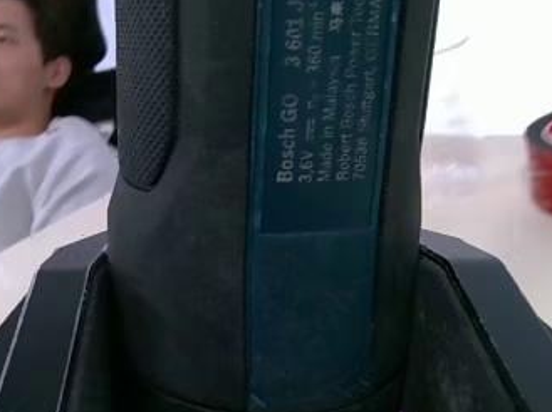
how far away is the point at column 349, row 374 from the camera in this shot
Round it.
The depth is 7 centimeters.

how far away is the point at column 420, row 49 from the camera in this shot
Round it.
The depth is 7 centimeters.

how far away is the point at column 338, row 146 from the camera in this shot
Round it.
The depth is 7 centimeters.

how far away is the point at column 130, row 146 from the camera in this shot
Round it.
The depth is 7 centimeters.

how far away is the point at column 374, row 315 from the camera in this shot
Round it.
The depth is 7 centimeters.

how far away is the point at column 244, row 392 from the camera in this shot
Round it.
The depth is 7 centimeters.

